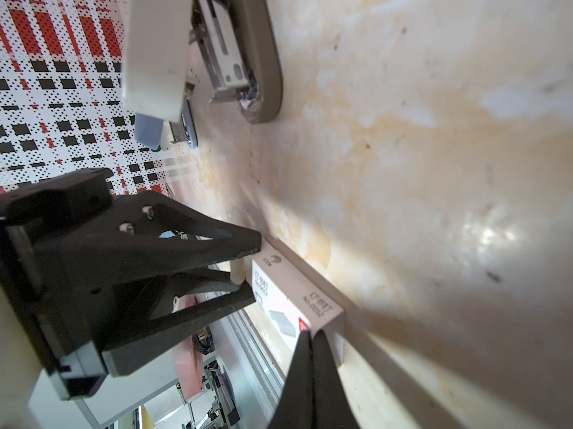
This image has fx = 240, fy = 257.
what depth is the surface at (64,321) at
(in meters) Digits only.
0.11

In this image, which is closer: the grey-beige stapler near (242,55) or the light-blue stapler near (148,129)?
grey-beige stapler

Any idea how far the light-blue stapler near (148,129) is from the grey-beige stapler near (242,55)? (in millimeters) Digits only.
162

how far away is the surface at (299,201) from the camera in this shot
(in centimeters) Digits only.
10

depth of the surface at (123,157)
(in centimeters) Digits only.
66

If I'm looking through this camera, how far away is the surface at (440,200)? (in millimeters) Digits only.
50

